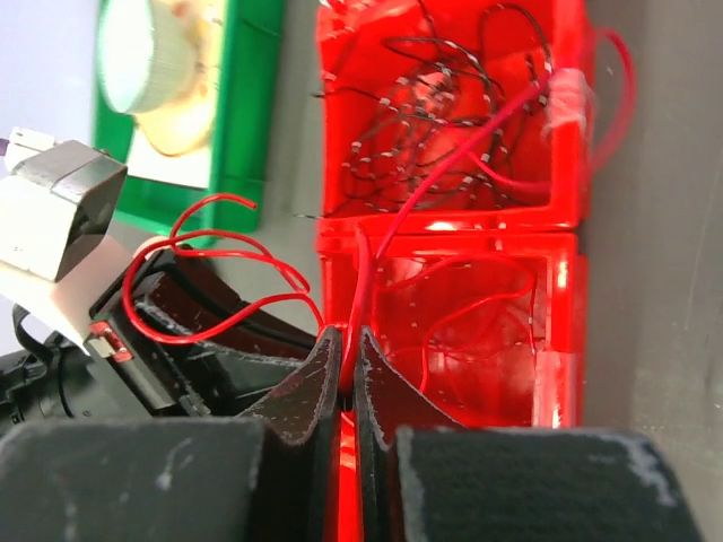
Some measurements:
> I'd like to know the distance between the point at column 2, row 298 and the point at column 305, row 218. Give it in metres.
0.539 m
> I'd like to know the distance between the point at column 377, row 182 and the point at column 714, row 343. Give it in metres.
0.215 m
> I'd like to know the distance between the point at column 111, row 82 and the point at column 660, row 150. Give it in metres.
0.455 m
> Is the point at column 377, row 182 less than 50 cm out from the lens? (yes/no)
yes
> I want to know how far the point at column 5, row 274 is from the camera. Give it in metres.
0.159 m
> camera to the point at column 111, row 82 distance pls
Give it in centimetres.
42.0 cm
